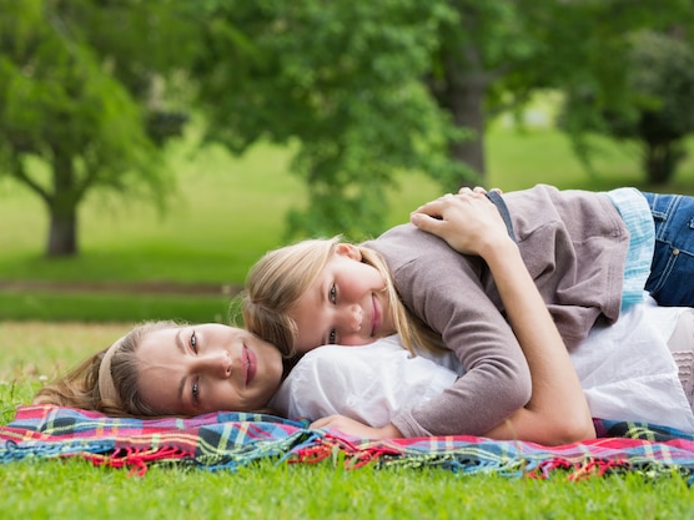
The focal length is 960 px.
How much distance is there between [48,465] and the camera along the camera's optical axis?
319cm

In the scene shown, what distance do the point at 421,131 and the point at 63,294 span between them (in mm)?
9369

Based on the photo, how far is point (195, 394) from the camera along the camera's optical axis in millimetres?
3874

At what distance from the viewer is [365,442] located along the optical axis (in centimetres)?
339

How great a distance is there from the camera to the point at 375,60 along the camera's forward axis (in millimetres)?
13390

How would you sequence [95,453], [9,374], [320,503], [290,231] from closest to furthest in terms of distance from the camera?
[320,503]
[95,453]
[9,374]
[290,231]

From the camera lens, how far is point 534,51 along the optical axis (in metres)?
16.8

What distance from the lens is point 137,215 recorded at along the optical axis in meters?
31.2

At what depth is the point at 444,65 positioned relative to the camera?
17261mm

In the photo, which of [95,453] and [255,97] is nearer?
[95,453]

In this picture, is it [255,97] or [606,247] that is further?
[255,97]

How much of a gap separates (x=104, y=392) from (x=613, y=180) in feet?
86.9

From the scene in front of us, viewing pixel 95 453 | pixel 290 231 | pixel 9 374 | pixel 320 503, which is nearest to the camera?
pixel 320 503

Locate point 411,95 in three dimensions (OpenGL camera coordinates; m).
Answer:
(0.92, 2.36, -13.80)

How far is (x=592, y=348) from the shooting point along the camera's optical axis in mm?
3825

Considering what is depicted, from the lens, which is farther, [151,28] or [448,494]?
[151,28]

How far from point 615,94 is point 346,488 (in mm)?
16499

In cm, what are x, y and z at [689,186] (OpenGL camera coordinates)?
(951, 204, -2689)

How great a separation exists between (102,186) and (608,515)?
16.8m

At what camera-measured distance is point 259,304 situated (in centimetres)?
392

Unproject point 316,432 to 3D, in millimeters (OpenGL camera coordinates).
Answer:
(-109, -612, -3425)

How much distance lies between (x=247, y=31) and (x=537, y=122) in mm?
29667

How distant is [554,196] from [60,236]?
2138 centimetres
